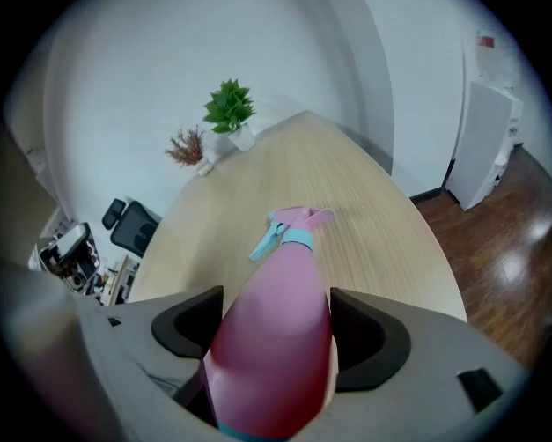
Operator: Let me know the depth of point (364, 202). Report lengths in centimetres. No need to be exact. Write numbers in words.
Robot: nineteen centimetres
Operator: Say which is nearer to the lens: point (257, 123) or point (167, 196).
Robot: point (257, 123)
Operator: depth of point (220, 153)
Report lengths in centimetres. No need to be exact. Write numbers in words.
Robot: eighty-eight centimetres
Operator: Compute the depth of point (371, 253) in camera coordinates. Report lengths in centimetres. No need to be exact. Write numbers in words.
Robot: fourteen centimetres
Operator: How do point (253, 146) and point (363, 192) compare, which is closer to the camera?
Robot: point (363, 192)
